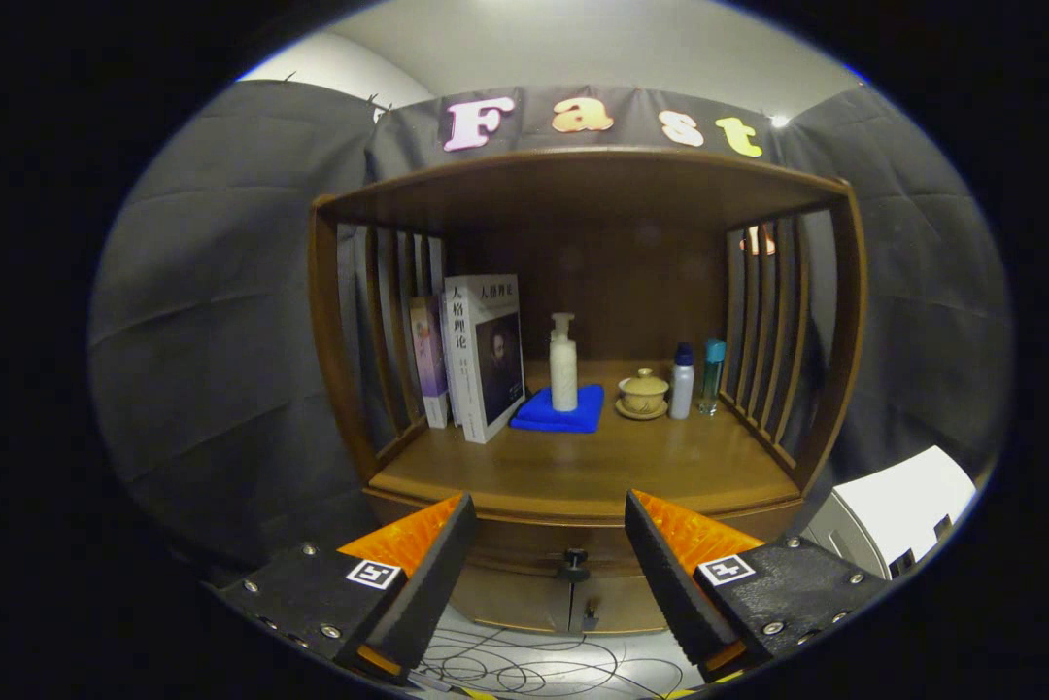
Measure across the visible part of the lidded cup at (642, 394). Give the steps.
Real size ≈ 7.6 cm
Edge pixels: (618, 393), (666, 395)
Apparent size = sqrt((666 - 618)^2 + (395 - 393)^2) = 48 px
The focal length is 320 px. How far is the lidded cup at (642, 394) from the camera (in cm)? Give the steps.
Distance = focal length * real size / apparent size = 320 * 7.6 / 48 = 50.7 cm
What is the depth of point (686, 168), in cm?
20.9
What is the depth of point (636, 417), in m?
0.481
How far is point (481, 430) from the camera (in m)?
0.435
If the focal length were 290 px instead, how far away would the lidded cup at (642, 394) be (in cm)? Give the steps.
Distance = focal length * real size / apparent size = 290 * 7.6 / 48 = 45.9 cm
